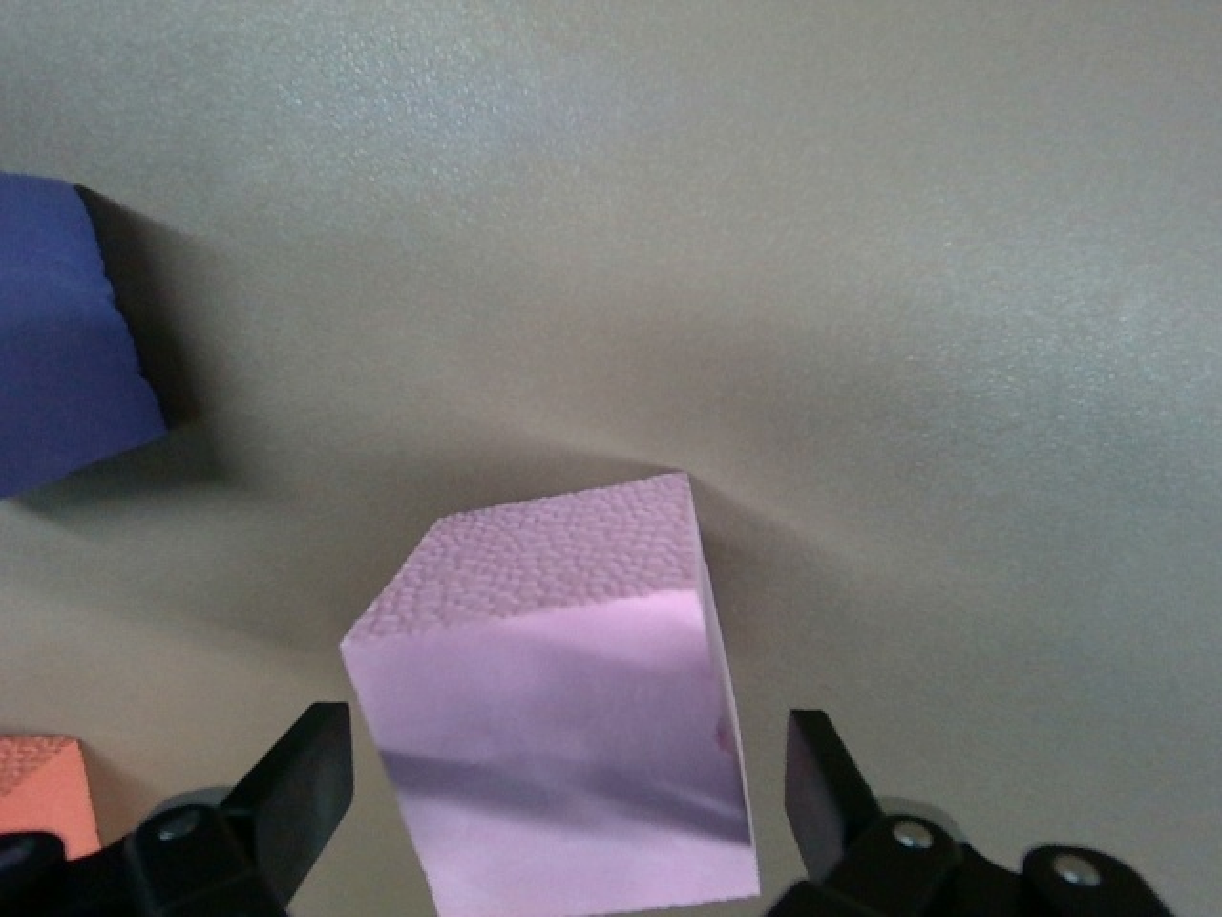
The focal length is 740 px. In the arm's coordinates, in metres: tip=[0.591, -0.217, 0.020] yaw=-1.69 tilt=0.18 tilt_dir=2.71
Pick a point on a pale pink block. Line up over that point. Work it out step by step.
Pale pink block: pixel (537, 667)
Where the gripper would land: (570, 746)
Gap right in the picture ≈ 0.000 m
Gap up in the picture ≈ 0.039 m
Picture right, in the arm's axes = (cos(yaw), sin(yaw)) = (cos(-1.69), sin(-1.69)) = (-0.119, -0.993)
Picture up, in the arm's axes = (-sin(yaw), cos(yaw)) = (0.993, -0.119)
Move = gap right × picture right + gap up × picture up = 0.000 × (-0.119, -0.993) + 0.039 × (0.993, -0.119) = (0.039, -0.005) m
New position = tip + move = (0.591, -0.217) + (0.039, -0.005) = (0.630, -0.222) m
Distance to move = √(0.039² + (-0.005)²) = 0.039 m
Lined up before moving (within 0.02 m)? 0.039 ≥ 0.02, so no
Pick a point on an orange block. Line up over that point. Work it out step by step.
Orange block: pixel (44, 788)
Where the gripper would land: (570, 746)
Gap right in the picture ≈ -0.144 m
Gap up in the picture ≈ -0.028 m
Picture right, in the arm's axes = (cos(yaw), sin(yaw)) = (cos(-1.69), sin(-1.69)) = (-0.119, -0.993)
Picture up, in the arm's axes = (-sin(yaw), cos(yaw)) = (0.993, -0.119)
Move = gap right × picture right + gap up × picture up = -0.144 × (-0.119, -0.993) + (-0.028) × (0.993, -0.119) = (-0.011, 0.146) m
New position = tip + move = (0.591, -0.217) + (-0.011, 0.146) = (0.580, -0.071) m
Distance to move = √((-0.011)² + 0.146²) = 0.146 m
Lined up before moving (within 0.02 m)? 0.146 ≥ 0.02, so no
